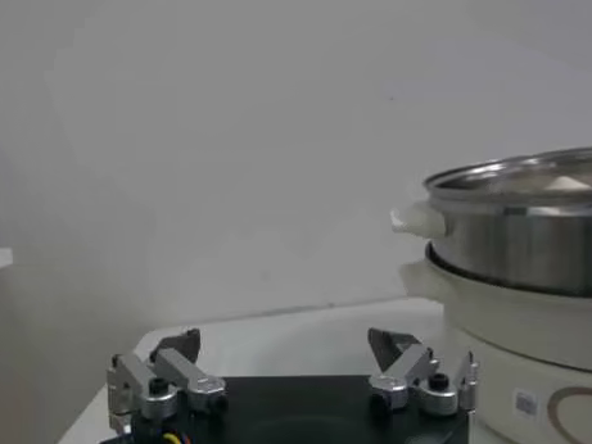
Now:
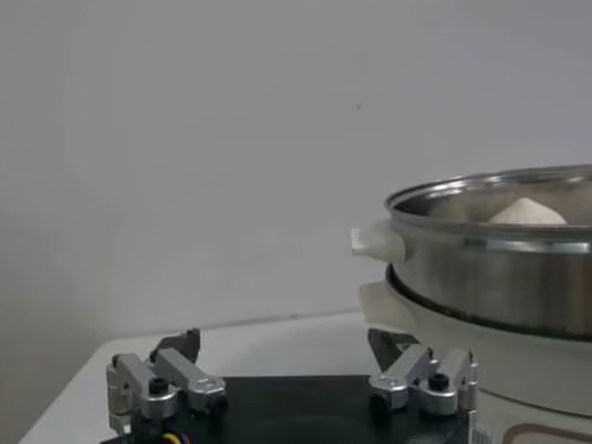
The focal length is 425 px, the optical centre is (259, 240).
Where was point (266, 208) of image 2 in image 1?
[302, 199]
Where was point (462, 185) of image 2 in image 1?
[500, 168]
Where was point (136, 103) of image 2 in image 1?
[177, 101]
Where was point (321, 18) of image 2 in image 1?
[354, 13]
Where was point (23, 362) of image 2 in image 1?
[72, 350]
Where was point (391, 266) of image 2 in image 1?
[430, 245]
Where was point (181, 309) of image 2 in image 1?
[221, 299]
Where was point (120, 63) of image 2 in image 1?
[162, 64]
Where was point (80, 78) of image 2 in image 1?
[125, 80]
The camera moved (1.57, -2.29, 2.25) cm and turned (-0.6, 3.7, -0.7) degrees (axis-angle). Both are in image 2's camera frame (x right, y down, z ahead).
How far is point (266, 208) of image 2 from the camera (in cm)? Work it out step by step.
Same point in image 1: (302, 199)
Lens distortion: small
Without the rotation = (302, 199) rotated by (0.6, -3.7, 0.7) degrees = (275, 195)
Shift in y = 195 - 208 = -13 px
Pixels from centre = 195 - 240 = -45 px
Depth = (focal length · move down - pixels from centre · move ahead) / shift = (425 · (-2.29) - (-45) · 2.25) / (-13) = (-973.25 - (-101.25)) / (-13) = -872 / (-13) = 67.1 cm
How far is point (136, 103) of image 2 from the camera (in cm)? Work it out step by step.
Same point in image 1: (177, 101)
Lens distortion: small
Without the rotation = (177, 101) rotated by (0.6, -3.7, 0.7) degrees = (150, 93)
Shift in x = 150 - 136 = 14 px
Pixels from centre = 150 - 259 = -109 px
Depth = (focal length · move right - pixels from centre · move ahead) / shift = (425 · 1.57 - (-109) · 2.25) / 14 = (667.25 - (-245.25)) / 14 = 912.5 / 14 = 65.2 cm
